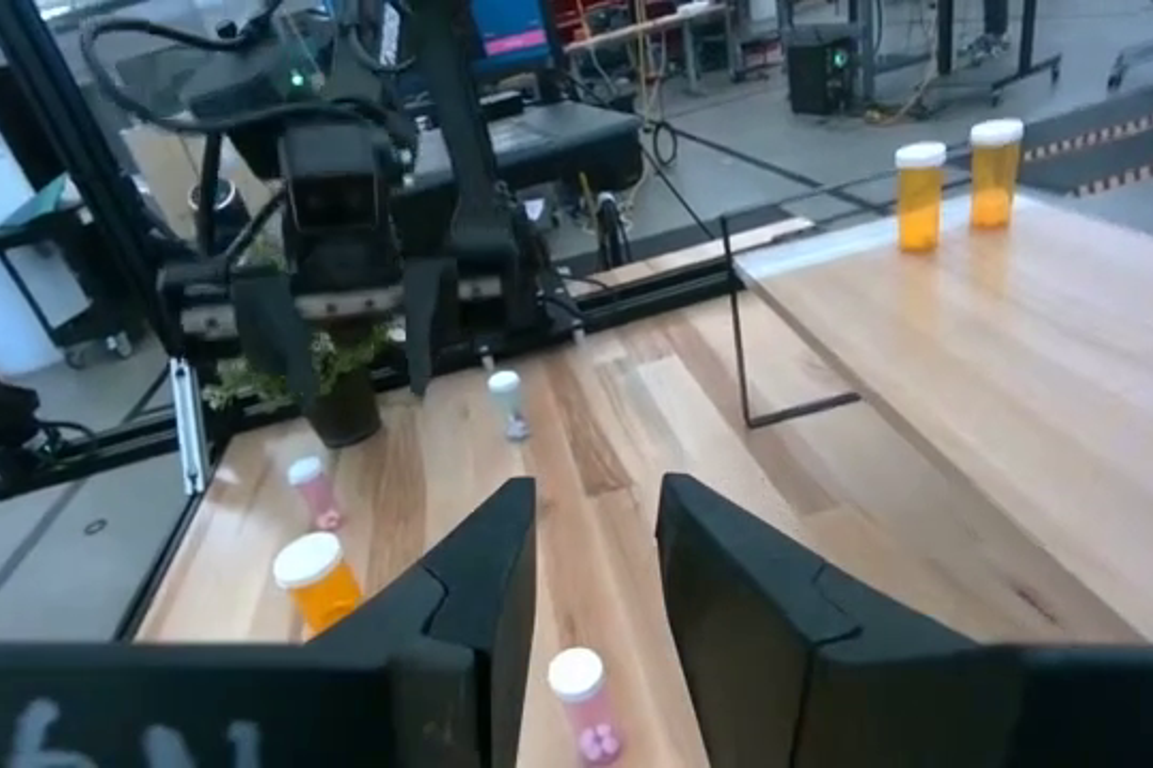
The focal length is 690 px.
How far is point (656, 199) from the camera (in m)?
3.818
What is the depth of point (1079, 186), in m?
2.673
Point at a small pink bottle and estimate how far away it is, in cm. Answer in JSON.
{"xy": [308, 478], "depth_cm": 55.7}
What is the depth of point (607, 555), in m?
0.479
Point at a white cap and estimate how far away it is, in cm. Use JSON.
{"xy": [575, 668], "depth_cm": 32.9}
